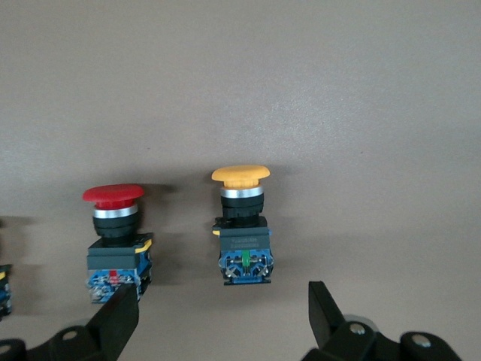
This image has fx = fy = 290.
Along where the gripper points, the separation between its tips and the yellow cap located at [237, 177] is 3 cm.
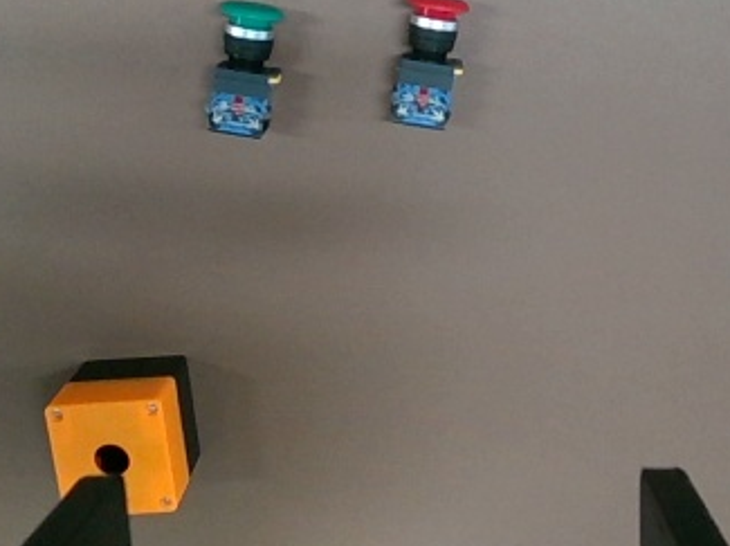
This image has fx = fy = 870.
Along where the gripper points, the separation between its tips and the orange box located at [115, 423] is 35 cm.
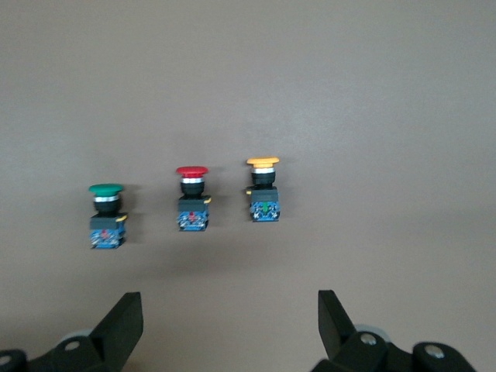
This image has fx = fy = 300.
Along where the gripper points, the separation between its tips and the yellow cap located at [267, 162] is 21 cm.
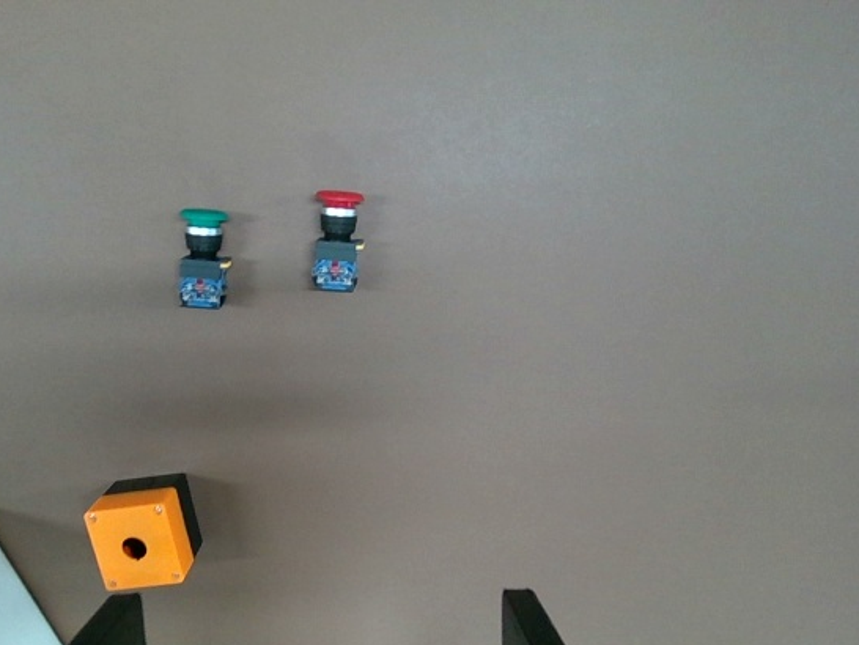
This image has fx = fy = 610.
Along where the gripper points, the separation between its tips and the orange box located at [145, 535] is 35 cm.
